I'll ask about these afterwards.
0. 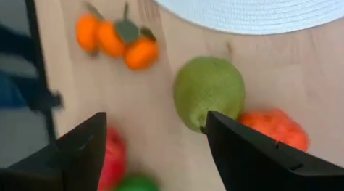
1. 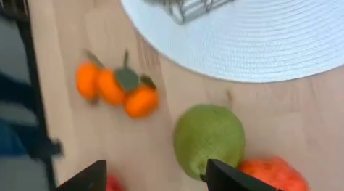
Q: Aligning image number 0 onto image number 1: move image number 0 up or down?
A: Down.
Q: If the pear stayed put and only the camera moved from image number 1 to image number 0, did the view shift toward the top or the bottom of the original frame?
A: The bottom.
